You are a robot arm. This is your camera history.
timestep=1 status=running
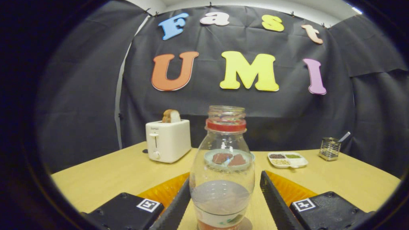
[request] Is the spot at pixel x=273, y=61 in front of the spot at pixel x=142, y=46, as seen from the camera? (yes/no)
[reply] Yes
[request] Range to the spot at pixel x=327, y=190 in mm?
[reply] It's 156 mm away.
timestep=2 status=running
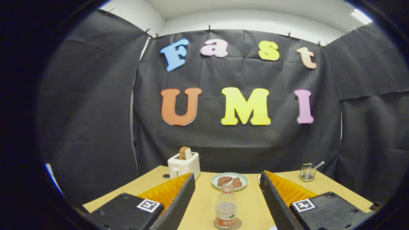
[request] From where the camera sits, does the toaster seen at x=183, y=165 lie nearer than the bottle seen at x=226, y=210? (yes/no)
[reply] No
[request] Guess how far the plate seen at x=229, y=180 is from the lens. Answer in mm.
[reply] 605 mm or so.
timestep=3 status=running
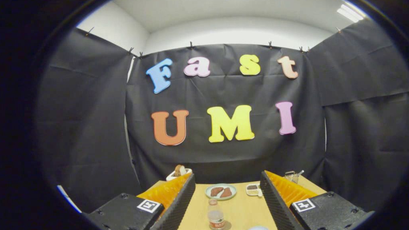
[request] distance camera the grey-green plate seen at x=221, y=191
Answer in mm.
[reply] It's 673 mm away.
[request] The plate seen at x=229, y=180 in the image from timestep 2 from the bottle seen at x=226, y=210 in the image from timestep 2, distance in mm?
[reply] Straight line: 421 mm.
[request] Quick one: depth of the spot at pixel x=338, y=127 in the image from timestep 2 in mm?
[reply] About 669 mm.
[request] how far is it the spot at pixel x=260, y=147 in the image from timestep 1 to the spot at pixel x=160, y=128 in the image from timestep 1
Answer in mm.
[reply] roughly 520 mm
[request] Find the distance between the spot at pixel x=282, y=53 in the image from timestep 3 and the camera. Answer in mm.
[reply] It's 1032 mm away.
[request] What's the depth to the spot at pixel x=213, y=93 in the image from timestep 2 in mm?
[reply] Somewhere near 920 mm.
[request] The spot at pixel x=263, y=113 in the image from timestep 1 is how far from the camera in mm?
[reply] Close to 650 mm.
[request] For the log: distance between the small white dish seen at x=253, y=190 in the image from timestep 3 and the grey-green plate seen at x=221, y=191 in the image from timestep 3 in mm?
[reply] Around 204 mm.
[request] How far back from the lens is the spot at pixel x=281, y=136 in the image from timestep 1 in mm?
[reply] 628 mm, roughly.
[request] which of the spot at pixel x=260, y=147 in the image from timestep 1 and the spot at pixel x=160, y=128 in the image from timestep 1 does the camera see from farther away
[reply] It would be the spot at pixel x=260, y=147 in the image from timestep 1.
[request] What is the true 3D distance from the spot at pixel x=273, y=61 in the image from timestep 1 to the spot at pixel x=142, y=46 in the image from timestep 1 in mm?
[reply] Close to 973 mm.
